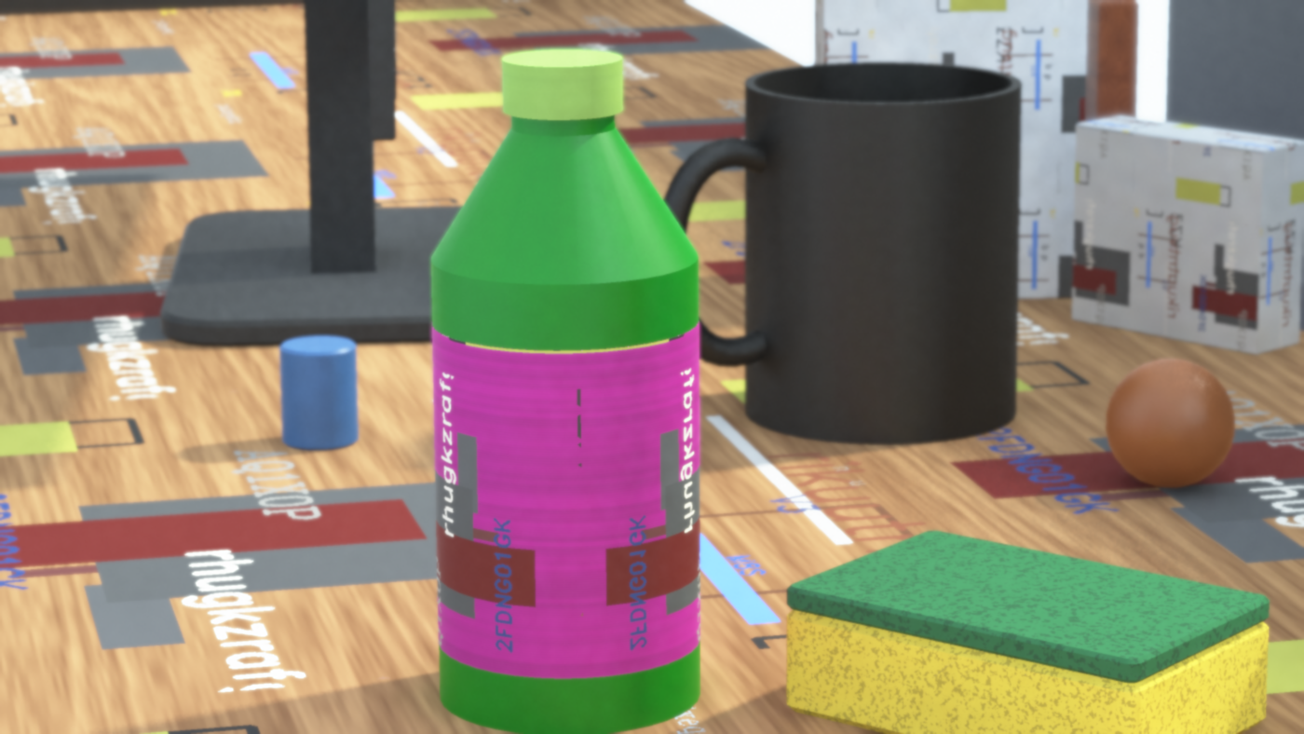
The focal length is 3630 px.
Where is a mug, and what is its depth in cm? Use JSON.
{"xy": [874, 250], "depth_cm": 116.4}
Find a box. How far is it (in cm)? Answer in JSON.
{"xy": [1188, 233], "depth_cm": 131.1}
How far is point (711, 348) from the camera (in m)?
1.186
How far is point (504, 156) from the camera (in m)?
0.893
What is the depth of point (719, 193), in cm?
161.5
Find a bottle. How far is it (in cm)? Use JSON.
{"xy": [566, 423], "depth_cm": 88.3}
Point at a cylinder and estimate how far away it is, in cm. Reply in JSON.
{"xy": [319, 393], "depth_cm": 117.1}
